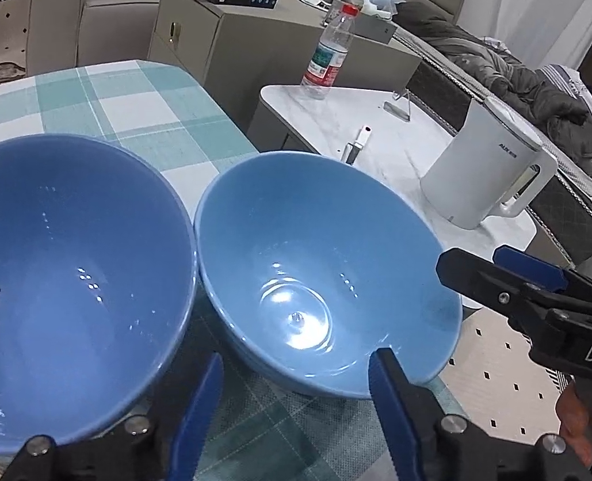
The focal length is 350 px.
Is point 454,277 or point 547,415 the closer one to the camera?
point 454,277

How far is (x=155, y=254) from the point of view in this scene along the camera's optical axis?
0.560ft

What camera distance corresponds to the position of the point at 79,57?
93.8cm

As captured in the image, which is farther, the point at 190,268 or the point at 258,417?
the point at 258,417

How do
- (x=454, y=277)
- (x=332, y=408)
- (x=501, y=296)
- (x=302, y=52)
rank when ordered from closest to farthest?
1. (x=501, y=296)
2. (x=454, y=277)
3. (x=332, y=408)
4. (x=302, y=52)

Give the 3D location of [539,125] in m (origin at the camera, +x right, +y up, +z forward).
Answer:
(1.128, 0.557, 1.301)

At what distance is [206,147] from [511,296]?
315mm

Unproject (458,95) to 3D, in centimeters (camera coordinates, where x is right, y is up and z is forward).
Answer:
(67.3, 61.6, 127.5)

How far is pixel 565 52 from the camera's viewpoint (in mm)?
1968

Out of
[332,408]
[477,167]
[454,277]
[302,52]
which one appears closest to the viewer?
[454,277]

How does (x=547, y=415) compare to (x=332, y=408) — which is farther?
(x=547, y=415)

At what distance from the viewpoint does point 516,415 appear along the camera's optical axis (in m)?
0.828

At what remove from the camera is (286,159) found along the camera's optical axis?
233 mm

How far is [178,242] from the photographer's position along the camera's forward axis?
16.0cm

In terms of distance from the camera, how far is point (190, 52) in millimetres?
715

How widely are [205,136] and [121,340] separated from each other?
0.253 meters

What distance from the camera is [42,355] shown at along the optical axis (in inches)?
6.20

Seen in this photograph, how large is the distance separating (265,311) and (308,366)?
1.82 inches

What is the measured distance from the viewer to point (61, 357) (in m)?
0.163

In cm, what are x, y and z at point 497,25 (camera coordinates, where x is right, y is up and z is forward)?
(177.9, 195.4, 233.9)

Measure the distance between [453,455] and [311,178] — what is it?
208 millimetres

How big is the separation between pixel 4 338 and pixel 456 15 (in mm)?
3745

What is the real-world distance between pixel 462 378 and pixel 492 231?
44.3 cm
